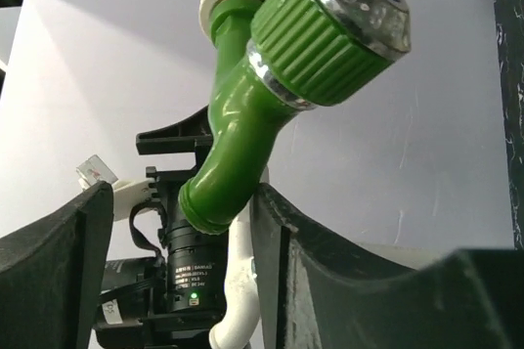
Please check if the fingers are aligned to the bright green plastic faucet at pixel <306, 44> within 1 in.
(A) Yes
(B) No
B
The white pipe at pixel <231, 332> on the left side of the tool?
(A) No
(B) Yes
A
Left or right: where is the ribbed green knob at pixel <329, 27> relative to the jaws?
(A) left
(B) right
B
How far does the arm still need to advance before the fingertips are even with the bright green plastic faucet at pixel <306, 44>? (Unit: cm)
0.5 cm.
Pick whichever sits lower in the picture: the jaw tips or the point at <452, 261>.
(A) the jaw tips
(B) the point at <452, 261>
B
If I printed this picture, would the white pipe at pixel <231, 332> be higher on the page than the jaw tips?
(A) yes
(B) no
B
